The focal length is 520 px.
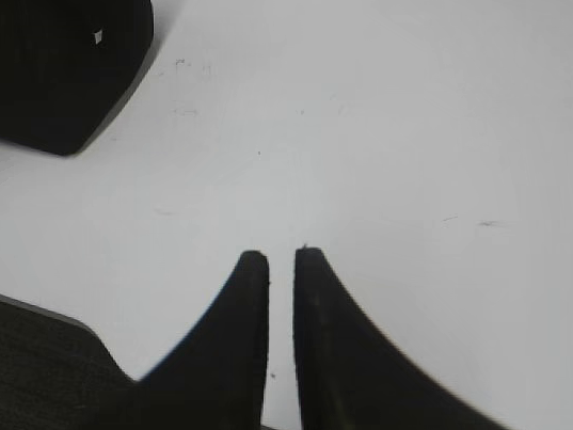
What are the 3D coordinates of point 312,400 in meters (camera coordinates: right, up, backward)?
(0.004, -0.031, -0.090)

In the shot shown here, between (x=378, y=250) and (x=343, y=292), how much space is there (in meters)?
0.284

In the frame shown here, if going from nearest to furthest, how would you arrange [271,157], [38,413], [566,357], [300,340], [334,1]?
[300,340] → [566,357] → [271,157] → [334,1] → [38,413]

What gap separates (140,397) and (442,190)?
36.6cm

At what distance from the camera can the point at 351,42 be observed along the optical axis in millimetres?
484

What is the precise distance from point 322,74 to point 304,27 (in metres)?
0.063

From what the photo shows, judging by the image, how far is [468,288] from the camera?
0.365 m

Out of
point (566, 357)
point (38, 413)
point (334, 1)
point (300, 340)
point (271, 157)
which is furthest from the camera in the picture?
point (38, 413)

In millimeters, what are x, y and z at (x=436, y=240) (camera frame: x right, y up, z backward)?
(109, -18, -382)

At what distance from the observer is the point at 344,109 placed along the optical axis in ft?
1.447

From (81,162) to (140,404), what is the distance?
0.367m

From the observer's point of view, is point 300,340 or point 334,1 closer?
point 300,340

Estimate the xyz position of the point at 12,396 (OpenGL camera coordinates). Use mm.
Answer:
(-521, -344, -1030)

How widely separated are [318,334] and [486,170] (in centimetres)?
36.9

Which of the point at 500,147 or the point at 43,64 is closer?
the point at 43,64

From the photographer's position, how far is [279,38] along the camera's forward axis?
48.0 centimetres

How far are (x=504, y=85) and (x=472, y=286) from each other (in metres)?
0.203

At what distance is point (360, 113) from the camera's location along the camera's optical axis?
440 mm

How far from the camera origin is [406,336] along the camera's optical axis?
346mm

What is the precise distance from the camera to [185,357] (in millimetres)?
78

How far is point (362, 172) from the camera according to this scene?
1.344 feet

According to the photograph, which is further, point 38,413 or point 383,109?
point 38,413

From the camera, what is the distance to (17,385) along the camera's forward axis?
1.038 metres
